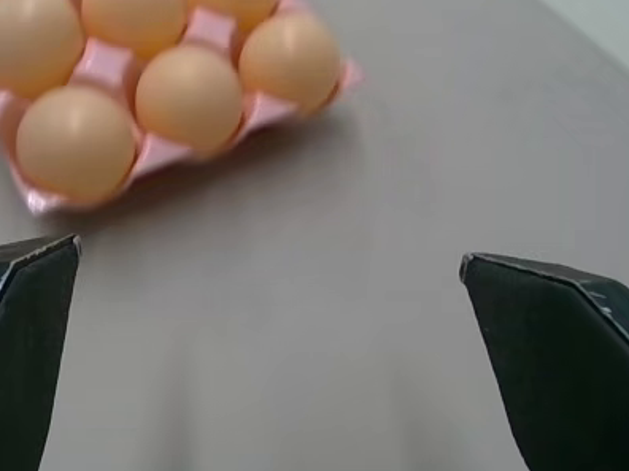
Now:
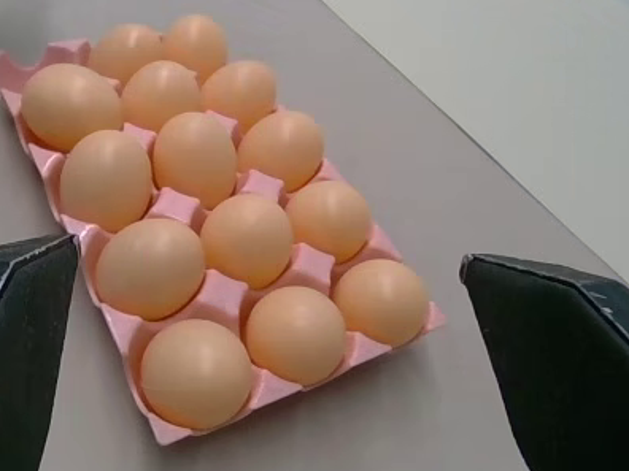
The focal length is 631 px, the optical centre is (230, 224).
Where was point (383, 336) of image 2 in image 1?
[289, 94]
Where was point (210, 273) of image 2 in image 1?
[90, 44]
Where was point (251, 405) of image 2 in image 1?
[136, 170]
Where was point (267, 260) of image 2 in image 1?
[153, 26]
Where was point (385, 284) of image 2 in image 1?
[286, 38]
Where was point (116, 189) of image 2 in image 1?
out of view
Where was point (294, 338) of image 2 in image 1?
[178, 95]
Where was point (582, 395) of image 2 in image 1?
on the gripper
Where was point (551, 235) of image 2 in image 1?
[505, 1]
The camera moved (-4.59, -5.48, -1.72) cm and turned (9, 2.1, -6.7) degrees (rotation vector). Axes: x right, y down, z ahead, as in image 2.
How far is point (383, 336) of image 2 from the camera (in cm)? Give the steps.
Match in image 1: (289, 94)
Lens distortion: small
Corrected for the turn = (289, 94) rotated by (-9, -2.1, 6.7) degrees = (274, 201)
Shift in y = 201 - 336 = -135 px
Pixels from centre = 201 - 224 = -23 px
Depth = (focal length * move down - pixels from centre * move ahead) / shift = (631 * (-5.48) - (-23) * (-1.72)) / (-135) = (-3457.88 - 39.56) / (-135) = -3497.44 / (-135) = 25.9 cm
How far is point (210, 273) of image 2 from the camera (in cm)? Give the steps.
Match in image 1: (90, 44)
Lens distortion: small
Corrected for the turn = (90, 44) rotated by (-9, -2.1, 6.7) degrees = (86, 130)
Shift in y = 130 - 273 = -143 px
Pixels from centre = 130 - 224 = -94 px
Depth = (focal length * move down - pixels from centre * move ahead) / shift = (631 * (-5.48) - (-94) * (-1.72)) / (-143) = (-3457.88 - 161.68) / (-143) = -3619.56 / (-143) = 25.3 cm
